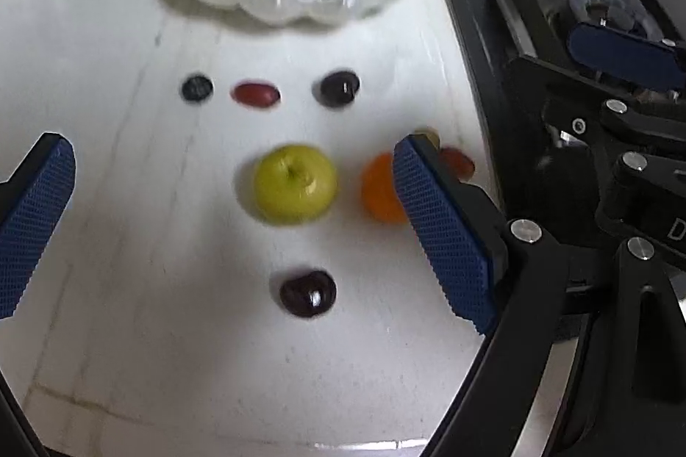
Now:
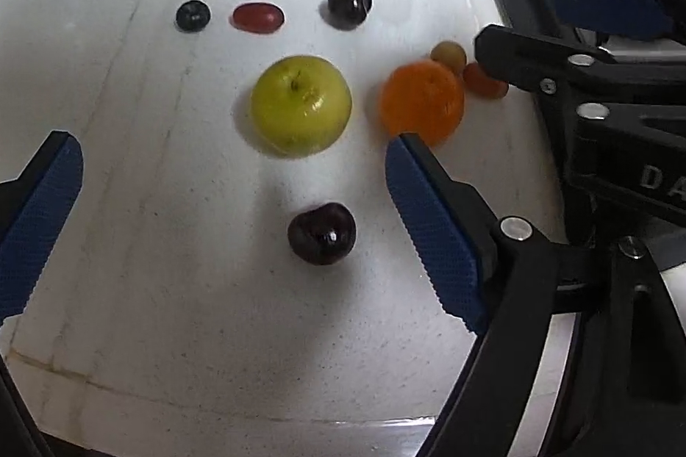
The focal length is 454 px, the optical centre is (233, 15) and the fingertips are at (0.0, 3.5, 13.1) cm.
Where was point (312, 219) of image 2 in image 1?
[301, 282]
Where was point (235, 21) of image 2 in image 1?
[236, 96]
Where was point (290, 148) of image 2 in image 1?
[283, 221]
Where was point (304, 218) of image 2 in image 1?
[294, 281]
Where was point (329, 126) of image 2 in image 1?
[319, 205]
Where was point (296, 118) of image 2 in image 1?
[291, 199]
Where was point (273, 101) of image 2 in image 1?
[272, 184]
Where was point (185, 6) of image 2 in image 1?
[191, 80]
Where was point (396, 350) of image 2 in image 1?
[366, 388]
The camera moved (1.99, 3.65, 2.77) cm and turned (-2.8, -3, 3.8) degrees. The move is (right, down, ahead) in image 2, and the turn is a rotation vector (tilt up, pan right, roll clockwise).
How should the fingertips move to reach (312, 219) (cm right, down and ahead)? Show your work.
Match in image 1: (301, 282)
Lens distortion: too large to triangulate
Depth ≈ 17.5 cm
Right of the camera ≈ 3.3 cm
Down from the camera ≈ 8.6 cm
Offset = (right, down, depth) - fingertips = (3.3, 8.6, 17.5) - (0.0, 3.5, 13.1) = (3.3, 5.1, 4.4) cm
If I closed now, would that point be between the fingertips? no
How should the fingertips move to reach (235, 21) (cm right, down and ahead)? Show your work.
Match in image 1: (236, 96)
Lens distortion: small
Corrected for the turn = (236, 96) rotated by (2.8, 3, -3.8) degrees = (264, 72)
Parallax in y = 72 - 21 = 51 px
Pixels from centre = 72 - 15 = 57 px
Depth = (focal length × move down - pixels from centre × move ahead) / parallax = (454 × 3.65 - 57 × 2.77) / 51 = (1657.1 - 157.89) / 51 = 1499.21 / 51 = 29.4 cm
Right of the camera = (x - centre x) × depth / focal length = (235 - 233) × 29.4 / 454 = 0.1 cm
Down from the camera = (y - centre y) × depth / focal length = (21 - 15) × 29.4 / 454 = 0.4 cm
Offset = (right, down, depth) - fingertips = (0.1, 0.4, 29.4) - (0.0, 3.5, 13.1) = (0.1, -3.1, 16.3) cm
If I closed now, would that point be between the fingertips? no
